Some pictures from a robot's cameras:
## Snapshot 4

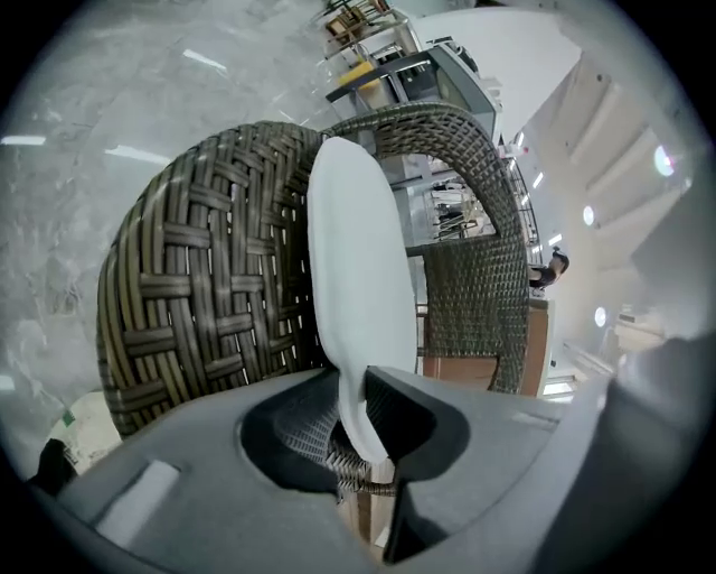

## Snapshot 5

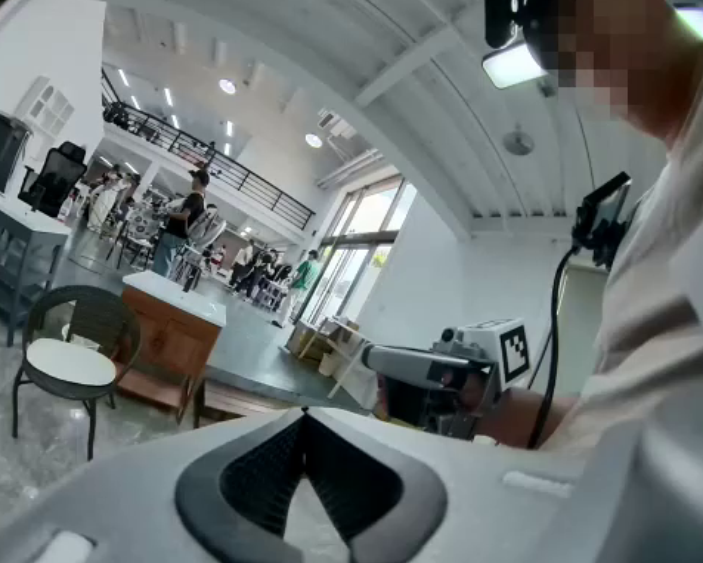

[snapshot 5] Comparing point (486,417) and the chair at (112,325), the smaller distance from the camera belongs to point (486,417).
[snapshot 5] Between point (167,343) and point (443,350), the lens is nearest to point (443,350).
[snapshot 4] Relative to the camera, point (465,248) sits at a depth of 0.33 m.
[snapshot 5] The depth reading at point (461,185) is 2.40 m.
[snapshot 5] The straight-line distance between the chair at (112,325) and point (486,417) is 1.40 m.
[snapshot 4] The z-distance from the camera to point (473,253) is 0.33 m.
